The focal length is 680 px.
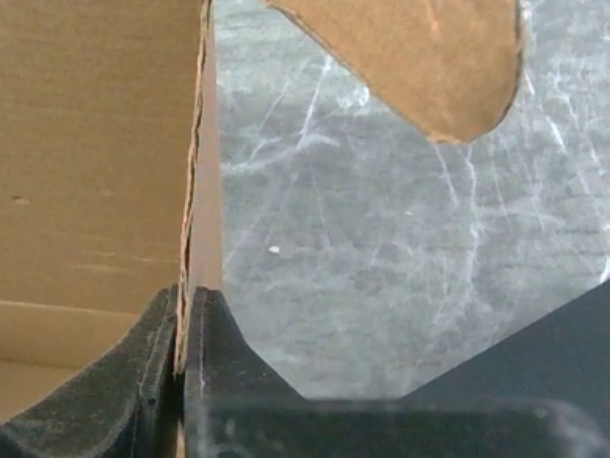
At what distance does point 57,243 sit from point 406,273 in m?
0.195

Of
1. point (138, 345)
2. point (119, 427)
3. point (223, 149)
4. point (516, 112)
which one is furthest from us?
point (516, 112)

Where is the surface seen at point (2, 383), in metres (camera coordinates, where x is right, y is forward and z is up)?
(-0.136, 0.292, -0.070)

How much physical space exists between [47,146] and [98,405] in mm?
111

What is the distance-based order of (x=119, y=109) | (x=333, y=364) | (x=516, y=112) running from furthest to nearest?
(x=516, y=112) → (x=333, y=364) → (x=119, y=109)

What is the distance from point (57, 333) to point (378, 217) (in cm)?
17.9

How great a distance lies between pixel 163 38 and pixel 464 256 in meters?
0.253

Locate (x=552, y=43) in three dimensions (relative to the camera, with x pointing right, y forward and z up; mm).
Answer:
(154, 451, 118)

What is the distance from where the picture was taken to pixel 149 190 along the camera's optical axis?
188mm

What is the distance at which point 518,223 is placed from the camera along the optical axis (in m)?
0.378

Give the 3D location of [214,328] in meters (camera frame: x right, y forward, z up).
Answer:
(-0.015, 0.113, -0.017)

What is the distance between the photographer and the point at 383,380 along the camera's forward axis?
0.325m

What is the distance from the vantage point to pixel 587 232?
379mm

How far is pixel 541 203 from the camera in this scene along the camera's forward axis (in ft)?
1.267

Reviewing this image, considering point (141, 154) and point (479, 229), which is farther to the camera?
point (479, 229)

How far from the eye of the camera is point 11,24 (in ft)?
0.459

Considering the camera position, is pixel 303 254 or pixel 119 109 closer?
pixel 119 109

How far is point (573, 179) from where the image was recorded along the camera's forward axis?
0.397m

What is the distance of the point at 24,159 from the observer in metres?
0.176

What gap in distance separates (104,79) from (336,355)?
0.208 metres

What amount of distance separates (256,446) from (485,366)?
0.291m

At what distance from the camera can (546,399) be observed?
304 mm

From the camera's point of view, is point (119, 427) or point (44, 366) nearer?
point (119, 427)
